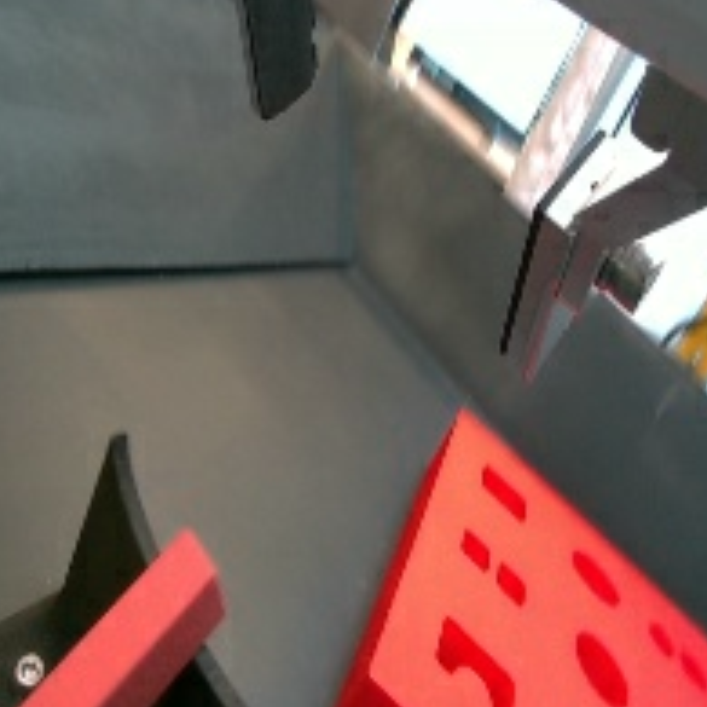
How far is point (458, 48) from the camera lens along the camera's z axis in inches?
89.16

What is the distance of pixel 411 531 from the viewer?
1.158 ft

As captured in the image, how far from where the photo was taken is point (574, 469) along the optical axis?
53.9cm

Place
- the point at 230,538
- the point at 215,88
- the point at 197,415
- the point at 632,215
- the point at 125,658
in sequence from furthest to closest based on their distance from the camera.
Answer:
1. the point at 215,88
2. the point at 197,415
3. the point at 230,538
4. the point at 125,658
5. the point at 632,215

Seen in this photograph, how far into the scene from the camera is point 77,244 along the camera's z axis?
37.9cm

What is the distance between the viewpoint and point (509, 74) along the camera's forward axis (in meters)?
2.174

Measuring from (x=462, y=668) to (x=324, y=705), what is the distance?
0.069 m

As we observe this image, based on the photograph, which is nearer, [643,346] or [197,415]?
[197,415]

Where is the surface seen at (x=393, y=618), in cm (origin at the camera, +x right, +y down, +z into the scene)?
(1.9, 9.3, 27.1)

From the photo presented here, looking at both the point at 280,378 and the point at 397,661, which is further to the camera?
the point at 280,378

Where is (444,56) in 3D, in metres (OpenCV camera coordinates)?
(0.380, -0.934, 2.302)

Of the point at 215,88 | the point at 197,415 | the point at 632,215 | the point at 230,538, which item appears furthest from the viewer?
the point at 215,88

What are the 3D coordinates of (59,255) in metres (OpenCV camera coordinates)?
(-0.191, -0.048, 0.368)

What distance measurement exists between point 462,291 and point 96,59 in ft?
1.223

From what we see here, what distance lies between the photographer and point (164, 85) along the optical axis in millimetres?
446

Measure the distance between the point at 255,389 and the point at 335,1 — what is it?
1.256 meters

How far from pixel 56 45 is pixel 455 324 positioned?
400 mm

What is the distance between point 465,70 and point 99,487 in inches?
90.39

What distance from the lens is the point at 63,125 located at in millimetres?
375

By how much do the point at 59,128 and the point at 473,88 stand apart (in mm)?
2114

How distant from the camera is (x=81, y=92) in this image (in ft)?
1.269

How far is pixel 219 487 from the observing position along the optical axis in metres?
0.337

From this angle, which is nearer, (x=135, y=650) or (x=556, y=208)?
(x=556, y=208)
